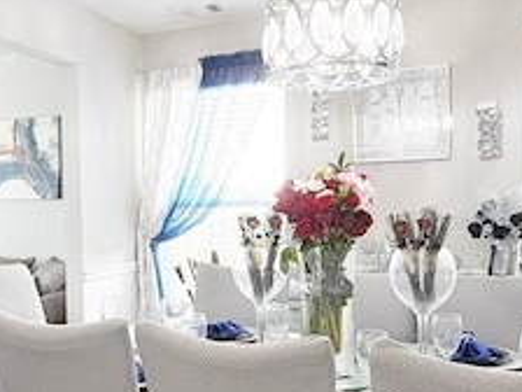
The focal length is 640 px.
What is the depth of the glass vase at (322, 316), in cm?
200.6
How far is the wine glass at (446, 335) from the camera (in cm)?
186.3
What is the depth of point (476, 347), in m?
1.851
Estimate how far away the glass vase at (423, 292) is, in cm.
189.6
